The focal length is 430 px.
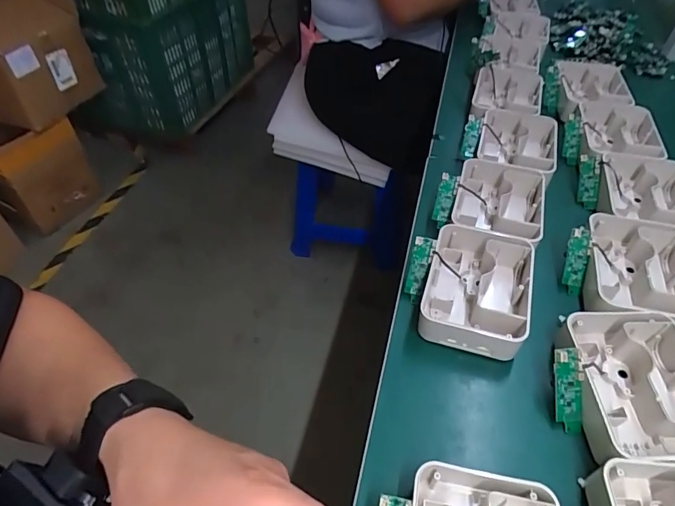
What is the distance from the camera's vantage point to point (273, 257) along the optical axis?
1439 mm

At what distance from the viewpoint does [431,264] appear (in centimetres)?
44.0

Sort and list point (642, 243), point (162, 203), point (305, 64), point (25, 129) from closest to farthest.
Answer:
point (642, 243) → point (305, 64) → point (25, 129) → point (162, 203)

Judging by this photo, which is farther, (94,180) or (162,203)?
(162,203)

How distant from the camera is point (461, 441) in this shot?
1.167 feet

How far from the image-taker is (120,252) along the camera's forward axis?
1485mm

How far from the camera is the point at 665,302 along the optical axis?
1.296ft

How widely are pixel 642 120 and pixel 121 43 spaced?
1475mm

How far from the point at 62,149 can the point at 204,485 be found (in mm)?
1510

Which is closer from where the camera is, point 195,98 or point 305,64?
point 305,64

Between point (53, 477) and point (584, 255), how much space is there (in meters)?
0.48

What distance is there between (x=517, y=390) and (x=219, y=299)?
1.13 m

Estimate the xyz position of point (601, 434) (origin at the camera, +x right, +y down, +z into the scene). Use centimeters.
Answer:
(21.3, 14.6, 33.5)

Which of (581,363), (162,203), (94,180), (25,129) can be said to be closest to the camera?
(581,363)

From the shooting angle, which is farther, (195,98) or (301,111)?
(195,98)

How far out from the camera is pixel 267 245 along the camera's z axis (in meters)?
1.46

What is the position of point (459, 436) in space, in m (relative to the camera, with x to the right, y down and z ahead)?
(0.104, 0.155, 0.359)

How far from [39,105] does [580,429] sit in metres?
1.50

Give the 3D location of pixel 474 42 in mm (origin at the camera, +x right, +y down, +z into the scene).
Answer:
(247, -377, 761)

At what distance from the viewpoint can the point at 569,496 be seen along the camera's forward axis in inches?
12.87

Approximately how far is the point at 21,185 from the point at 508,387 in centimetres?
153.3

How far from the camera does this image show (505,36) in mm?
804

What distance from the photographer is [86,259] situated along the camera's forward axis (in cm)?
143.4
